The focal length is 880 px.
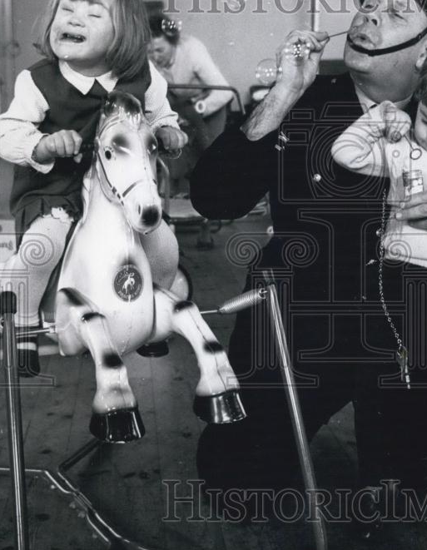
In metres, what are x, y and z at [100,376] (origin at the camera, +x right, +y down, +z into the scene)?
(-0.15, 0.14, 1.21)

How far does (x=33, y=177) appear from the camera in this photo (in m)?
1.32

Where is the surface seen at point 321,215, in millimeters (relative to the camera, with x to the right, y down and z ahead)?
(197, -108, 1587)

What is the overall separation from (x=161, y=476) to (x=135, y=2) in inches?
43.6

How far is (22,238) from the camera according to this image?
1326 millimetres

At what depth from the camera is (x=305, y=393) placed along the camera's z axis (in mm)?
1697

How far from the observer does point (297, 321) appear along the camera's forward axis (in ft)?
5.41

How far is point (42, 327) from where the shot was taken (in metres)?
1.35

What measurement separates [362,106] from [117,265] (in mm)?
568

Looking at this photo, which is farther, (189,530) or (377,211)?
(189,530)

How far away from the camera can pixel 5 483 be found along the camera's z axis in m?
2.17

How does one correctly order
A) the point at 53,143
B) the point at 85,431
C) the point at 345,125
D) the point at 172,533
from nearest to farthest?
the point at 53,143 → the point at 345,125 → the point at 172,533 → the point at 85,431

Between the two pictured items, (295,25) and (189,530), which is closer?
(295,25)

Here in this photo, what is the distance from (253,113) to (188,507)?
90 centimetres

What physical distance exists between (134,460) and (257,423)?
0.52 meters

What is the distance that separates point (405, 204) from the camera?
1453mm

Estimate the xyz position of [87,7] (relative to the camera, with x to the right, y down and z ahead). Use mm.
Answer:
(-180, -384, 1258)

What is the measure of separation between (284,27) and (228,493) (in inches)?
37.0

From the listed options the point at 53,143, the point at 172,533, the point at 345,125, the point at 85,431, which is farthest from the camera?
the point at 85,431

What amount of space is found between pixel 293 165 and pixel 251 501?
0.74 meters

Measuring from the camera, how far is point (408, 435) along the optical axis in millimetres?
1677

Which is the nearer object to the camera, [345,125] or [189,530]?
[345,125]

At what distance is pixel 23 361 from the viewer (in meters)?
1.38
